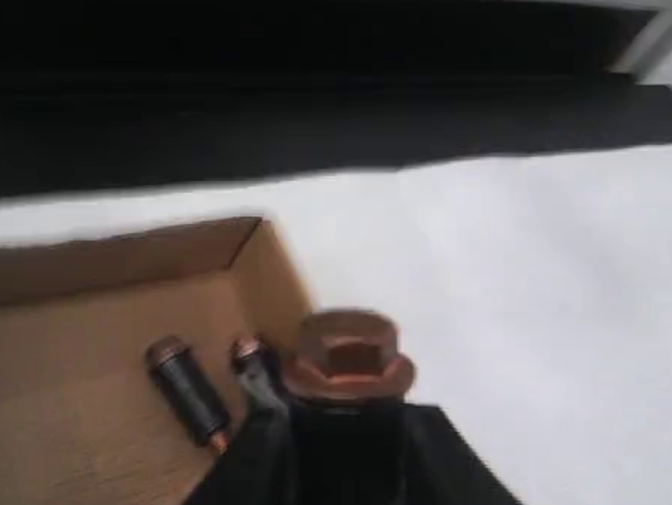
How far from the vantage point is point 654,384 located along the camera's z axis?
370 millimetres

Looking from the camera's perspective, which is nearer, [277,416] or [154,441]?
[277,416]

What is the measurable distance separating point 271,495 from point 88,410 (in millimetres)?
186

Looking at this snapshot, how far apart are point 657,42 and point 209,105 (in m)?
0.36

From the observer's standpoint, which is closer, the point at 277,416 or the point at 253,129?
the point at 277,416

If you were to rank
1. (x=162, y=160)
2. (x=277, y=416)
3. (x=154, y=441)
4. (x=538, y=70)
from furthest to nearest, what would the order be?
(x=538, y=70), (x=162, y=160), (x=154, y=441), (x=277, y=416)

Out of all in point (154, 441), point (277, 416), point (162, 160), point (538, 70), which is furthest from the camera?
point (538, 70)

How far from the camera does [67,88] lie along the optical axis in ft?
1.05

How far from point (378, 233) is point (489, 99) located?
0.13 meters

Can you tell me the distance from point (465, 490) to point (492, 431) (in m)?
0.24

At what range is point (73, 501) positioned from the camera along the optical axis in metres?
0.24

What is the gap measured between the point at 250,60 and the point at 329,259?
4.57 inches

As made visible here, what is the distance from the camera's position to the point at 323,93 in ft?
1.24

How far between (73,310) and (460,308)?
0.17 meters

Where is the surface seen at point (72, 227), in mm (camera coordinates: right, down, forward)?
(-102, -10, 288)

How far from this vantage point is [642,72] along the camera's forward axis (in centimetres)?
51.9

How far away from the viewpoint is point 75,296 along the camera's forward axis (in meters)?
0.28

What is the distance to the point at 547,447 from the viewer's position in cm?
32.7

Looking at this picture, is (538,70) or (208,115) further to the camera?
(538,70)

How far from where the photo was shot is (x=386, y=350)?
10.3cm

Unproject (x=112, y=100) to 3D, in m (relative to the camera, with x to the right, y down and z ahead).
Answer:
(-0.098, -0.067, 0.327)

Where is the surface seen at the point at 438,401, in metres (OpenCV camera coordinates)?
(0.044, 0.064, 0.316)

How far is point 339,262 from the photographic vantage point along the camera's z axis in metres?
0.33
